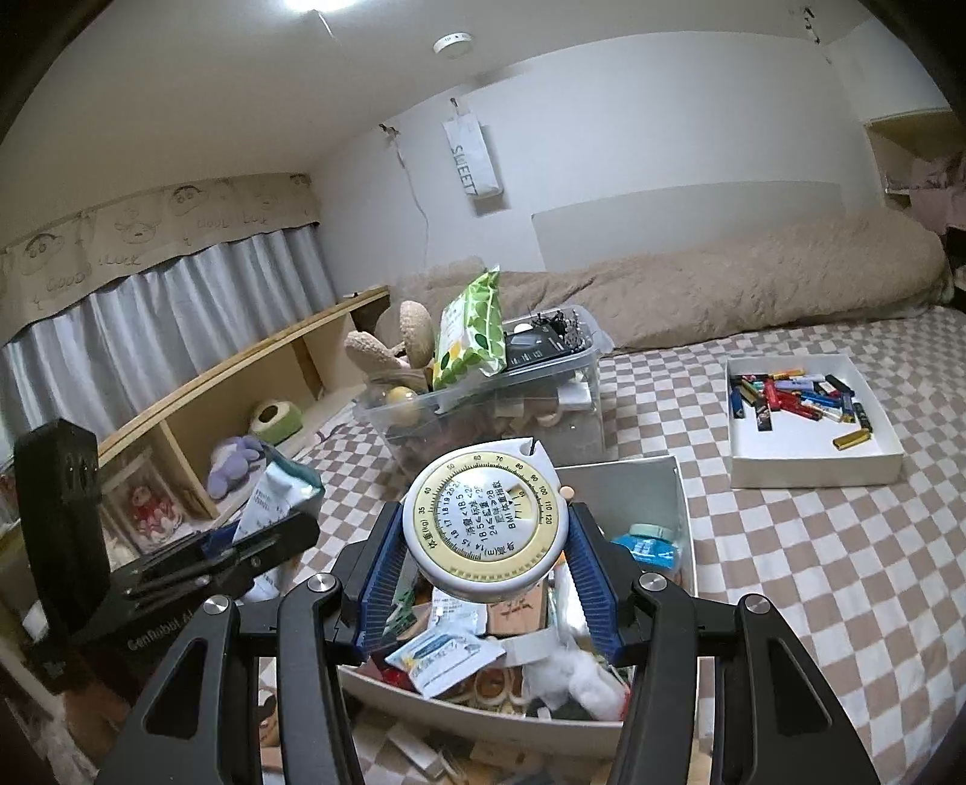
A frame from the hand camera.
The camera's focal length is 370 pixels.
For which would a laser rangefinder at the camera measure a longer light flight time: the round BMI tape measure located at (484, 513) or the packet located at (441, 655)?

the packet

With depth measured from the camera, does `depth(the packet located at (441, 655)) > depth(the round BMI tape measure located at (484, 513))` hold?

yes

